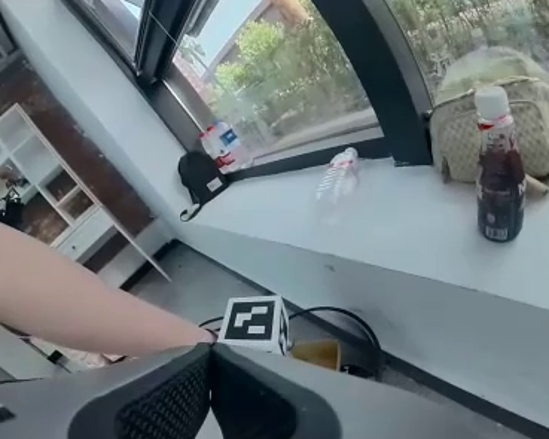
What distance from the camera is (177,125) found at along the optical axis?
987 millimetres

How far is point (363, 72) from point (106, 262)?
2.19 m

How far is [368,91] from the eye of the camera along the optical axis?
1.270 feet

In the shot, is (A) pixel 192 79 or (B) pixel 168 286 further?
(B) pixel 168 286

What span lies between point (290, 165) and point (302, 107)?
18.8 cm

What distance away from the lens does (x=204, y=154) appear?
40.56 inches

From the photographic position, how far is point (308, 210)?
0.51 metres

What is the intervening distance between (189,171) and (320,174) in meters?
0.63

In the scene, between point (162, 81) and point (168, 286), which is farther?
point (168, 286)

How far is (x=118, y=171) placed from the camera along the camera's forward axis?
171.0 cm

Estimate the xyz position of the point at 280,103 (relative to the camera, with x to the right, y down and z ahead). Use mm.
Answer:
(33, -391, 735)

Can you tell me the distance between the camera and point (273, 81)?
0.68 meters

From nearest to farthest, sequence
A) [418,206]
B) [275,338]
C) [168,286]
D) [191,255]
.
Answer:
[275,338] < [418,206] < [168,286] < [191,255]

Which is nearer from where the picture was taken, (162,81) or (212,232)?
(212,232)

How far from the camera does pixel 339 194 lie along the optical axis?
1.508 feet

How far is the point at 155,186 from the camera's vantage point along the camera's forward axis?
95.9 centimetres

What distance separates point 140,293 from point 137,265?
1.168 feet

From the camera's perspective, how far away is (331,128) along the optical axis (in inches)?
26.52

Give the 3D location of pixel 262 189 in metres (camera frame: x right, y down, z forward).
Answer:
(-0.039, -0.102, 0.772)

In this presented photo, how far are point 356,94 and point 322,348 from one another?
23.09 inches

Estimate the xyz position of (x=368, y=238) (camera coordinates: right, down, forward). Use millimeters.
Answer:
(148, 29, 358)

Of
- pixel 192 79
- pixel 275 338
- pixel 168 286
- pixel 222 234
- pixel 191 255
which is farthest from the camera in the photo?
pixel 191 255

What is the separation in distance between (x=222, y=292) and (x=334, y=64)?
3.414ft
